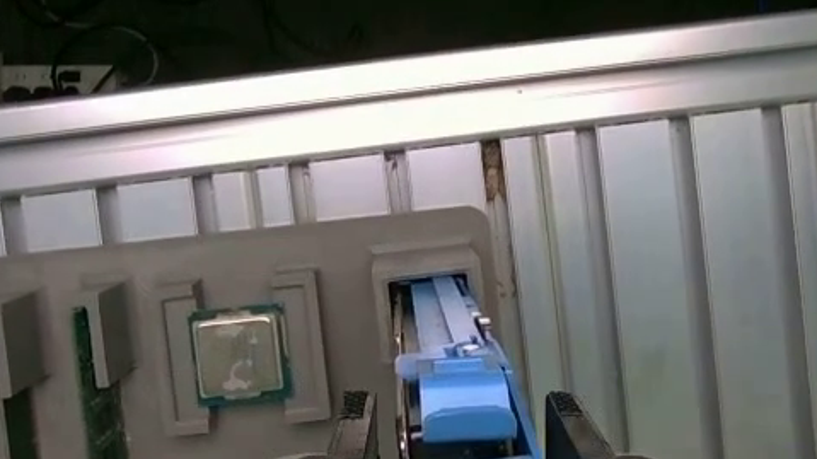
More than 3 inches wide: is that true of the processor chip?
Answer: Nope.
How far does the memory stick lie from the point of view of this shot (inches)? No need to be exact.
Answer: 10
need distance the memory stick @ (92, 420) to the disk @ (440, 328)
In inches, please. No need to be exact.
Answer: 6
